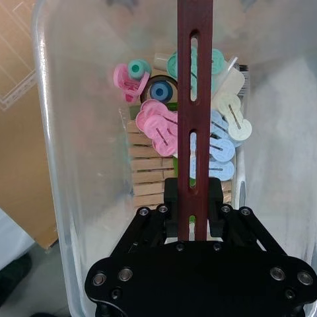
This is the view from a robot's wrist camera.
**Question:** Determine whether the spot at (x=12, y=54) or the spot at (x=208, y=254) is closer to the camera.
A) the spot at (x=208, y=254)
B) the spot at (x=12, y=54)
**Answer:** A) the spot at (x=208, y=254)

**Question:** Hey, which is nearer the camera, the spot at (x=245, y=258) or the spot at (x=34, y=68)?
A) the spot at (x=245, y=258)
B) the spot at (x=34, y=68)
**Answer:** A) the spot at (x=245, y=258)

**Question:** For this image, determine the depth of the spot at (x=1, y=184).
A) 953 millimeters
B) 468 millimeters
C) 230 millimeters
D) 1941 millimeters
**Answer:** B) 468 millimeters

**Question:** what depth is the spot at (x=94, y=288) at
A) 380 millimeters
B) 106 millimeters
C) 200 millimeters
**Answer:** B) 106 millimeters

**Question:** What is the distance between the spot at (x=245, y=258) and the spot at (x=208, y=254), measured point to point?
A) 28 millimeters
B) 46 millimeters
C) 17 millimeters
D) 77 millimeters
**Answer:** C) 17 millimeters

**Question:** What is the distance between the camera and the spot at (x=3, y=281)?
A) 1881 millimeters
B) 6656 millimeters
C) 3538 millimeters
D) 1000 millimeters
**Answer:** D) 1000 millimeters

